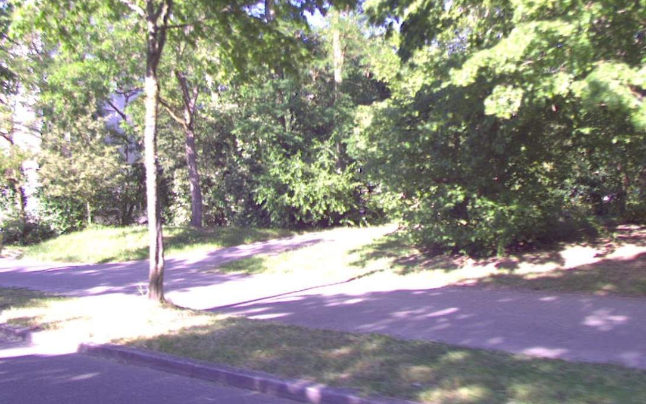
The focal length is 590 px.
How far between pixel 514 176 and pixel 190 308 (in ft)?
25.6

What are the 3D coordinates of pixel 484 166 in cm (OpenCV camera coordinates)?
(337, -72, 1252)

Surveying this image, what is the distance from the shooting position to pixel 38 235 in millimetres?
26916

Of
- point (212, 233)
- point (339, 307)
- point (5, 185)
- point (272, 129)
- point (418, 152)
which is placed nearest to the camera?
point (339, 307)

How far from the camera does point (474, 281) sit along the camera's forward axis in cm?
1104

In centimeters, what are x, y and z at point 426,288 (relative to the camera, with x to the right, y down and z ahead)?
(189, 152, 1084)

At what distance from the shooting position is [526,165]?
43.4 feet

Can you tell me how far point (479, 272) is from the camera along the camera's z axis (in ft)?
39.9

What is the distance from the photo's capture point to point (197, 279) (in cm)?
1353

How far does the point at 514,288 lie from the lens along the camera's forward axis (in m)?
10.2

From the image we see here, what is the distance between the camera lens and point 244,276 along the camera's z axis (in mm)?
13777

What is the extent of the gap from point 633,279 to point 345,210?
41.6 ft

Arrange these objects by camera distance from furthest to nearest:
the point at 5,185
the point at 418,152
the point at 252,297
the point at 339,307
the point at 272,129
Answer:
the point at 5,185
the point at 272,129
the point at 418,152
the point at 252,297
the point at 339,307

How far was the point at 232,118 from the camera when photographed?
83.5ft

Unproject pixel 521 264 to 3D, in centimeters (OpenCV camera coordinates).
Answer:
(406, 124, 1229)

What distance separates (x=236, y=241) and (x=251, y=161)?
14.9 ft

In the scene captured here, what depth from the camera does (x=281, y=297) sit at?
10469mm

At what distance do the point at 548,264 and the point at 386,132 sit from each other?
5.43 m

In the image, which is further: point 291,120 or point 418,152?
point 291,120

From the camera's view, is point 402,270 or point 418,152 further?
point 418,152

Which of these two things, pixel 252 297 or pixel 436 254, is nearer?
pixel 252 297

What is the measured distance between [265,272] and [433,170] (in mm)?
4610

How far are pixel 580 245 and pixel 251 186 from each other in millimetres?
13257
